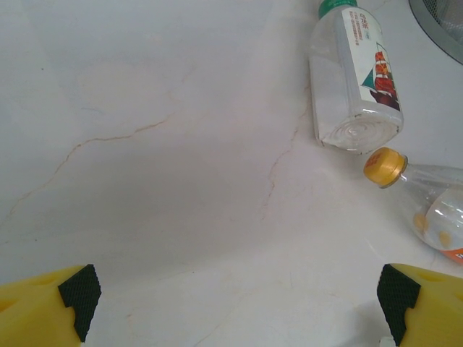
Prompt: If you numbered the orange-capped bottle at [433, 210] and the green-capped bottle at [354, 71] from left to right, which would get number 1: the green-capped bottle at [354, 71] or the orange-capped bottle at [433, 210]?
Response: The green-capped bottle

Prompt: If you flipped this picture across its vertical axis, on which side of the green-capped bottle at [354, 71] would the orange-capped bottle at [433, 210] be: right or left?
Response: Left

